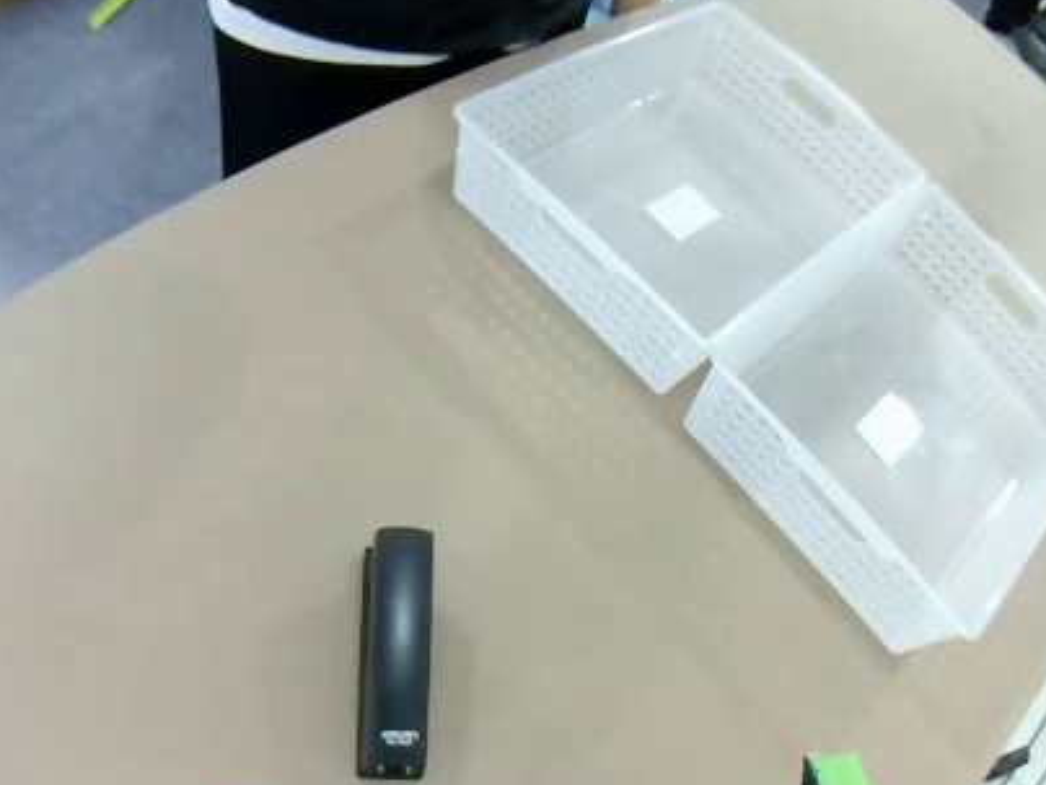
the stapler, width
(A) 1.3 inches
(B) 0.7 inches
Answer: A
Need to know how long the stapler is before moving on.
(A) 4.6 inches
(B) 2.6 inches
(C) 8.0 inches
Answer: A
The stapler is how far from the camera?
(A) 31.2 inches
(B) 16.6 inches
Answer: B
